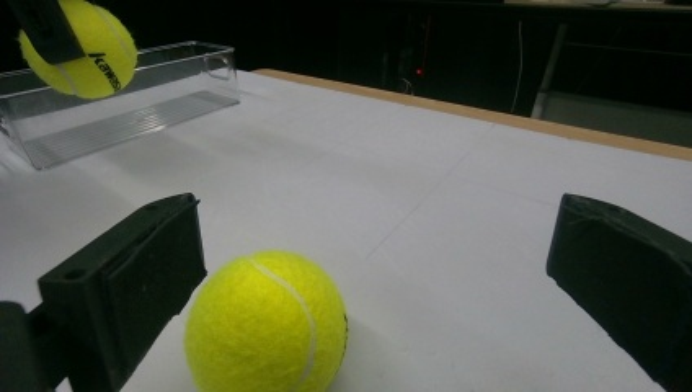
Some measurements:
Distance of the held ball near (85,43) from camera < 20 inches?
yes

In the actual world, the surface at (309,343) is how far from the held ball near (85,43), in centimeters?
approximately 24.5 centimeters

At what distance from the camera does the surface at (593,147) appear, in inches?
approximately 14.4 inches

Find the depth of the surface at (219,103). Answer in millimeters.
approximately 472 millimeters

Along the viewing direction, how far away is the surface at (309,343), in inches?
approximately 4.8 inches

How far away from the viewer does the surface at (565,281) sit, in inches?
approximately 3.3 inches

